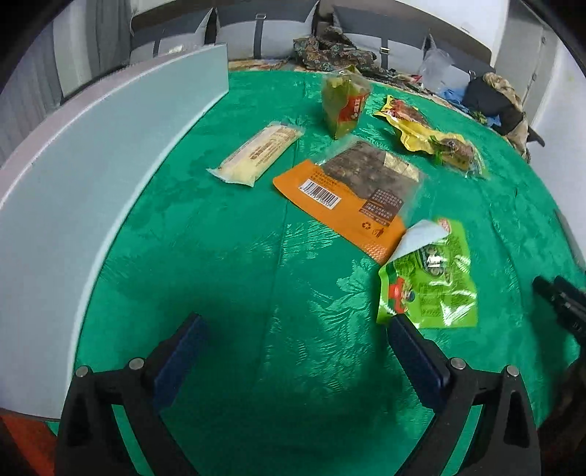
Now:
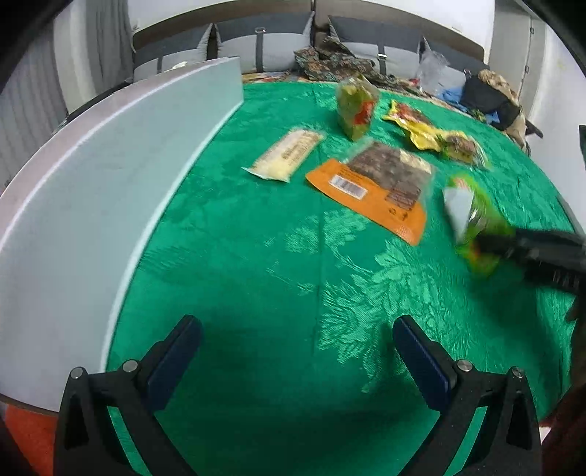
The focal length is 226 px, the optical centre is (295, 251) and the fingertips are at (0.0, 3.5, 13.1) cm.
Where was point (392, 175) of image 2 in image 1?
[372, 182]
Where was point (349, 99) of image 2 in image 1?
[334, 92]
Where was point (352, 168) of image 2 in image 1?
[327, 172]
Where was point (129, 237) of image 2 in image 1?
[91, 242]
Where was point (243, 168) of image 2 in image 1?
[208, 170]
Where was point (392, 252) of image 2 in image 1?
[358, 275]
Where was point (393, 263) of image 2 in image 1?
[357, 288]
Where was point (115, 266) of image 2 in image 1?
[77, 272]
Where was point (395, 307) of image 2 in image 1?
[352, 340]
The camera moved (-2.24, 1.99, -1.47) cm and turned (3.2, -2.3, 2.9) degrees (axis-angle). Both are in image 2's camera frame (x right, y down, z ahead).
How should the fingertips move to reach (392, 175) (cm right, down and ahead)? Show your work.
In image 1: (372, 182)
Lens distortion: too large to triangulate
Depth ≈ 18.9 cm
Right of the camera ≈ 9.1 cm
Down from the camera ≈ -7.1 cm
From the fingertips = (right, down, depth) − fingertips = (9.1, -7.1, 18.9) − (0.0, 3.5, 13.1) = (9.1, -10.6, 5.8) cm
Would closing now pinch that exact spot? no
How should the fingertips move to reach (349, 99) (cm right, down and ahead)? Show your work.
In image 1: (334, 92)
Lens distortion: too large to triangulate
Depth ≈ 21.4 cm
Right of the camera ≈ 6.3 cm
Down from the camera ≈ -17.9 cm
From the fingertips = (right, down, depth) − fingertips = (6.3, -17.9, 21.4) − (0.0, 3.5, 13.1) = (6.3, -21.4, 8.3) cm
Would closing now pinch that exact spot? no
